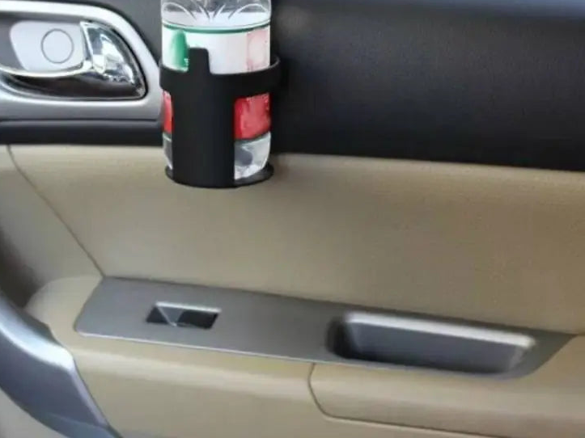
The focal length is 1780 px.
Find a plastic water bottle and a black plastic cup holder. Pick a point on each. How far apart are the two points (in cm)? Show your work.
Plastic water bottle: pixel (219, 6), depth ~ 116.0 cm
Black plastic cup holder: pixel (210, 120), depth ~ 112.0 cm
Gap across the image ~ 7.4 cm
Depth gap = 116.0 - 112.0 = 4.0 cm
Straight-line distance = sqrt(gap across the image**2 + depth gap**2) = sqrt(7.4**2 + 4.0**2) = 8.4 cm
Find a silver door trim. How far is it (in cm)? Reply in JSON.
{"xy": [290, 326], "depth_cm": 120.3}
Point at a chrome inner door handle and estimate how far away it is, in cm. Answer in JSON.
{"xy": [87, 75], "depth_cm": 120.1}
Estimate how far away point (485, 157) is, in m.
1.145
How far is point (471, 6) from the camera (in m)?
1.141
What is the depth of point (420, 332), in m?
1.199
